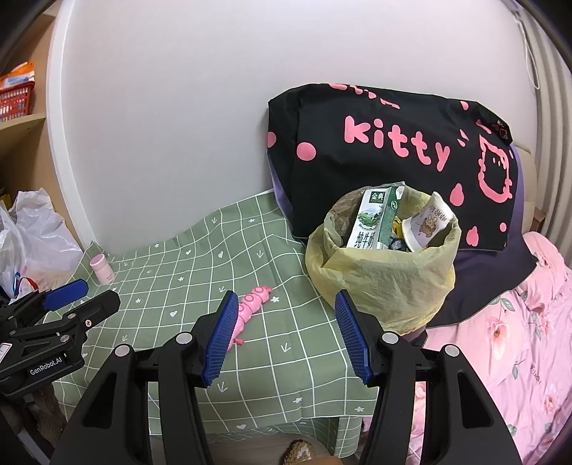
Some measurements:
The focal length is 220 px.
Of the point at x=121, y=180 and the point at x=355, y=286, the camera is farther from the point at x=121, y=180.
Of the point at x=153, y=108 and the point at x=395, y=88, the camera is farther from the point at x=395, y=88.
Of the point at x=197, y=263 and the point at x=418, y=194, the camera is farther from the point at x=197, y=263.
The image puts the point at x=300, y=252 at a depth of 413 mm.
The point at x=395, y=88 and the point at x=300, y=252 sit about 505 mm from each other.
